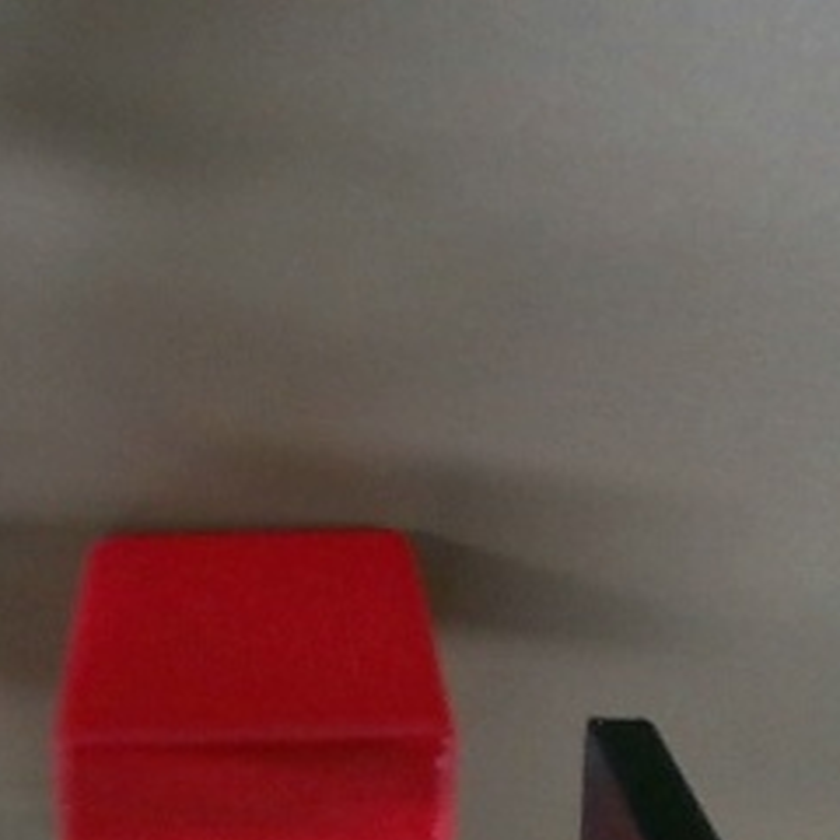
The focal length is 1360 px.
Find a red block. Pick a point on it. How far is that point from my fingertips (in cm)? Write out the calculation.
Where the fingertips would meet: pixel (188, 748), depth ≈ 16.4 cm
Red block: pixel (257, 743), depth ≈ 16.3 cm
Ahead = object depth - fingertip depth = 16.3 - 16.4 = -0.1 cm
Right of the fingertips ≈ 0.8 cm
Down from the fingertips ≈ -0.1 cm
Total distance = √(ahead² + right² + down²) = √((-0.1)² + 0.8² + (-0.1)²) = 0.8 cm
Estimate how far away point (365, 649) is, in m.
0.18
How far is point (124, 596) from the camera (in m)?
0.19
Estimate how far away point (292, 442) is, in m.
0.20
